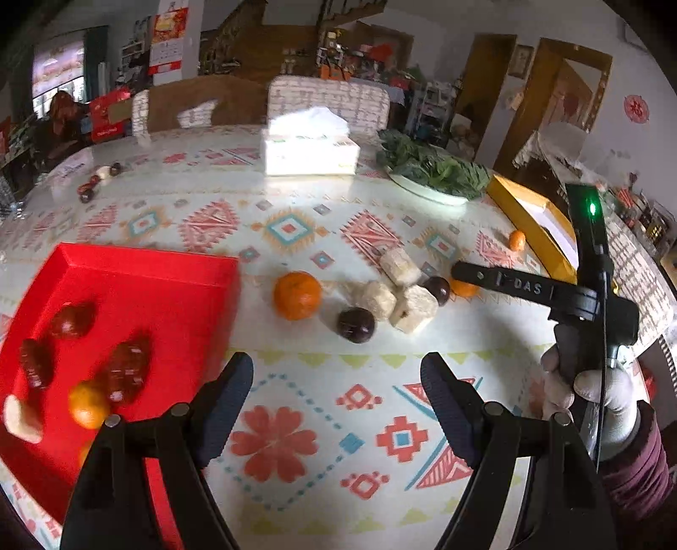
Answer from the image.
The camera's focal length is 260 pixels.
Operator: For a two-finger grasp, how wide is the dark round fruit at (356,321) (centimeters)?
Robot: roughly 2.7 cm
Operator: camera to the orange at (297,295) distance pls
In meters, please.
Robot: roughly 0.178 m
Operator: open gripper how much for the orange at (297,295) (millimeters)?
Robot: roughly 34 mm
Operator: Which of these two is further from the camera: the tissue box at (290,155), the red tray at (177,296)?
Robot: the tissue box
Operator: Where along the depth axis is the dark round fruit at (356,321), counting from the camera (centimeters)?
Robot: roughly 18.1 cm
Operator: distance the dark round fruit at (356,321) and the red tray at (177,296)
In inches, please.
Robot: roughly 5.8 in
